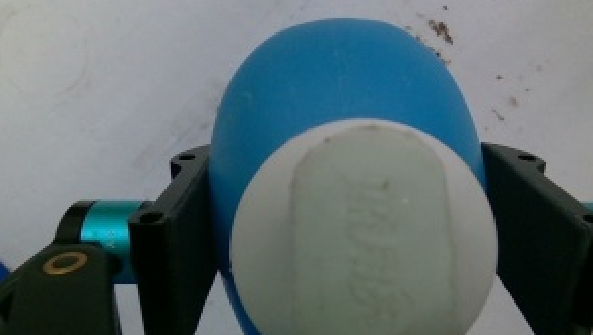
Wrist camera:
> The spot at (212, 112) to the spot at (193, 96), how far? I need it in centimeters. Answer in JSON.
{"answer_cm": 1.3}
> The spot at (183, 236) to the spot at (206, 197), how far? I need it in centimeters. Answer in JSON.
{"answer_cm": 1.4}
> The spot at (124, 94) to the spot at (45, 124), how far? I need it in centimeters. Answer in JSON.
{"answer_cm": 4.8}
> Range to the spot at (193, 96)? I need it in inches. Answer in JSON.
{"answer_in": 9.5}
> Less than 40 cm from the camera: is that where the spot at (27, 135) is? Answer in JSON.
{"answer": true}
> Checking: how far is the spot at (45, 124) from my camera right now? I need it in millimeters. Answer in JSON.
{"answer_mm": 247}
